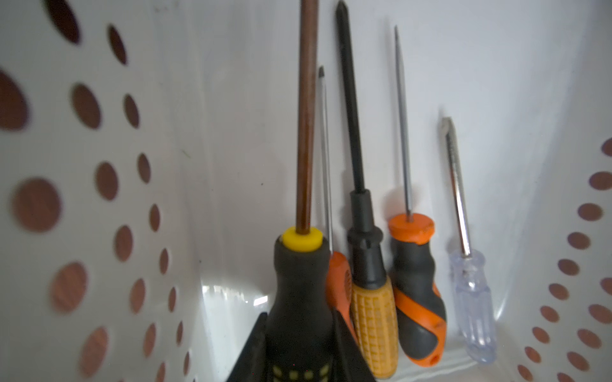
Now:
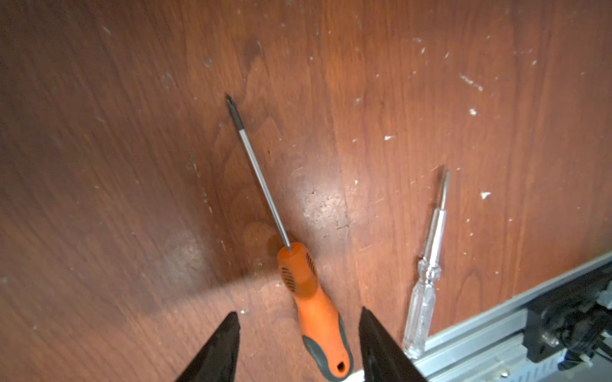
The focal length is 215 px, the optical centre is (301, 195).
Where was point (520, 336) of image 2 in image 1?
out of view
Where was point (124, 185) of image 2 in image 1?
out of view
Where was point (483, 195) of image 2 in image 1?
out of view
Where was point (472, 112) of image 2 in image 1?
out of view
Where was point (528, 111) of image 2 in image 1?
out of view
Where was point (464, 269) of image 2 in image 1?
out of view
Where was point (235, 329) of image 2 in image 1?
on the gripper
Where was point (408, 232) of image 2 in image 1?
out of view
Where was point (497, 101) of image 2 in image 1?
out of view
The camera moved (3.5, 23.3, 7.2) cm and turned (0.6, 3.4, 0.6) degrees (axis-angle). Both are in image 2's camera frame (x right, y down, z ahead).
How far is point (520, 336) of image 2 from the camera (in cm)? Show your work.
Match in image 1: out of view, so can't triangulate
Depth: about 21.2 cm
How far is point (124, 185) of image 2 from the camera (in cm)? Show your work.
Match in image 1: out of view, so can't triangulate
Depth: about 9.5 cm
